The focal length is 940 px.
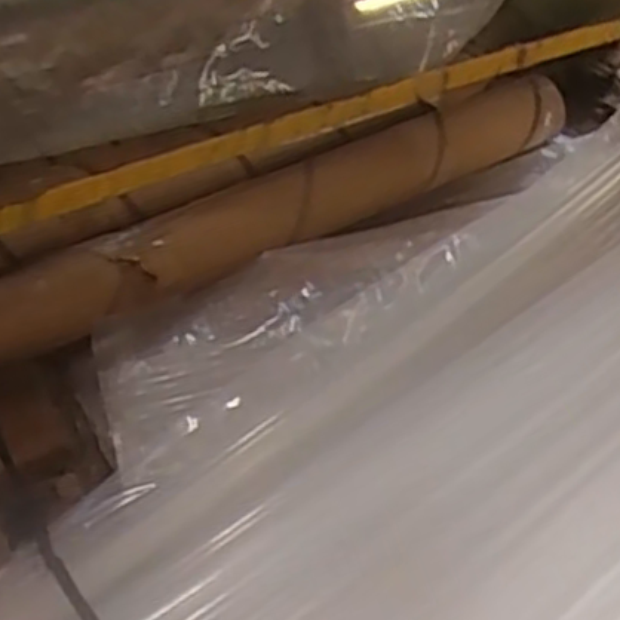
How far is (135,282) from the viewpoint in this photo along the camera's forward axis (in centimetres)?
101.3

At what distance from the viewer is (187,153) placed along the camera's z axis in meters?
0.87

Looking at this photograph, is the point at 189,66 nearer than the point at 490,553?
No

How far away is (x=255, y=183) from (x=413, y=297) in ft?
1.52

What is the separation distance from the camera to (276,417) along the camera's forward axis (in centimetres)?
65.7

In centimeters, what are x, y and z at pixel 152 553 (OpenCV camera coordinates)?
(-10.1, 15.4, 61.1)

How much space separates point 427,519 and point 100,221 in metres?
0.60

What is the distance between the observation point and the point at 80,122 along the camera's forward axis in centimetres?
92.1

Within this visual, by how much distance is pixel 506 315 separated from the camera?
31.59 inches

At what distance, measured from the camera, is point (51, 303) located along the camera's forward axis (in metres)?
0.99

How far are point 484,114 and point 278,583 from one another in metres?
0.88

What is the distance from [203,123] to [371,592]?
58.9 cm

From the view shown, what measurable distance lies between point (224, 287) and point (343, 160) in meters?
0.24

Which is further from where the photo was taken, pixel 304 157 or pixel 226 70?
pixel 304 157

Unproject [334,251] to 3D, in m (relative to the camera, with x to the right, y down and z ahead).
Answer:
(0.029, -0.070, 1.118)

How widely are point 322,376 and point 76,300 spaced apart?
1.374 ft

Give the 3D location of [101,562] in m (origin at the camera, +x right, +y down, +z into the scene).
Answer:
(-0.127, 0.153, 0.585)

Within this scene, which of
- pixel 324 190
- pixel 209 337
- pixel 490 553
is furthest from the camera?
pixel 324 190

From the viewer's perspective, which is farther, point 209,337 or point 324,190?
point 324,190

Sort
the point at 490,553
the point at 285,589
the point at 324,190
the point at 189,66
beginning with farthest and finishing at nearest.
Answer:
the point at 324,190 > the point at 189,66 > the point at 490,553 > the point at 285,589

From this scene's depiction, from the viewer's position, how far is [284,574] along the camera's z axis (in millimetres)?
505

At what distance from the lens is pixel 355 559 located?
1.658ft

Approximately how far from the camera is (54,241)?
38.57 inches
